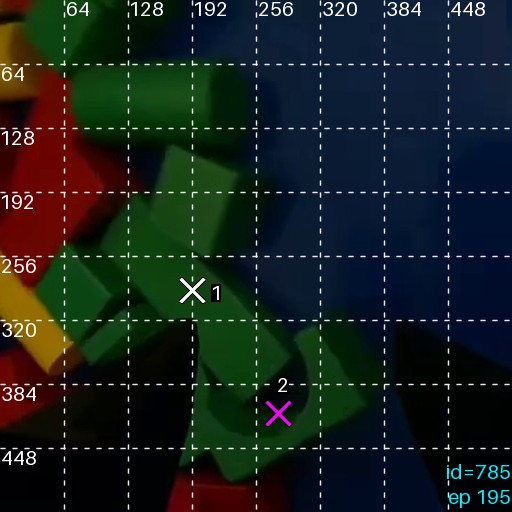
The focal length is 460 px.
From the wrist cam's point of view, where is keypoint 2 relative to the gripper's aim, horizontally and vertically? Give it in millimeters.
About 3 millimetres to the left and 56 millimetres down.

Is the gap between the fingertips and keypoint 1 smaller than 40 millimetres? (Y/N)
N.

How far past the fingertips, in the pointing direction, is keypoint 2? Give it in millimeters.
About 45 millimetres.

